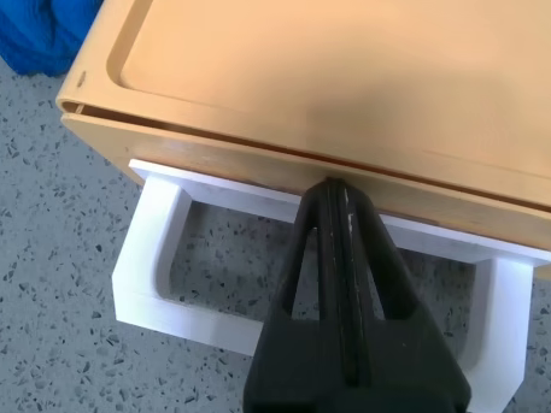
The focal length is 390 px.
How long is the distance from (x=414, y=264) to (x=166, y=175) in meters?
0.11

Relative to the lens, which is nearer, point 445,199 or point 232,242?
point 445,199

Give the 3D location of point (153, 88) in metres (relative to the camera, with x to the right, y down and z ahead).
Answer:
(-0.039, -0.038, 0.130)

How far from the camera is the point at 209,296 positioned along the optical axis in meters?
0.18

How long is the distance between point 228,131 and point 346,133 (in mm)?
36

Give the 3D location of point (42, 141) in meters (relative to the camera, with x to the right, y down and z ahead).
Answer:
(-0.121, -0.034, 0.213)

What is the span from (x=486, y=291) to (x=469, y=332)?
0.02 m

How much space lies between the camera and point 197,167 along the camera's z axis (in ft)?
0.46

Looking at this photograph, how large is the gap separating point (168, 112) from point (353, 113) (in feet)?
0.19

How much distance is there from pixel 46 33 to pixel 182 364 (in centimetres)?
17.1

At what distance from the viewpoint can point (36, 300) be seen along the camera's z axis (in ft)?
0.62

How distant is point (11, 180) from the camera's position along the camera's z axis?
20.8cm

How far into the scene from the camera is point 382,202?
0.13 meters

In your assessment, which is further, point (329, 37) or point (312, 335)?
point (329, 37)

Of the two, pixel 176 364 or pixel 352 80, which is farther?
pixel 176 364

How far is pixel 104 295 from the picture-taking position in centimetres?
18.6

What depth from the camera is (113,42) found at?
133mm

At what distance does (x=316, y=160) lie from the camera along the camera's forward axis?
116 millimetres

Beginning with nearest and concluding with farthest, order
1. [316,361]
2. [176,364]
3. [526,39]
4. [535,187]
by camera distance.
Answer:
[316,361], [535,187], [526,39], [176,364]

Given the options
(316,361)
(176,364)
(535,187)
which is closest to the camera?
(316,361)

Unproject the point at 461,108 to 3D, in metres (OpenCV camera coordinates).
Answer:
(0.058, -0.031, 0.119)

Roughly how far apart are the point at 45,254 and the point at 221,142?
12.7 centimetres

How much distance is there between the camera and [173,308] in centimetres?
14.0
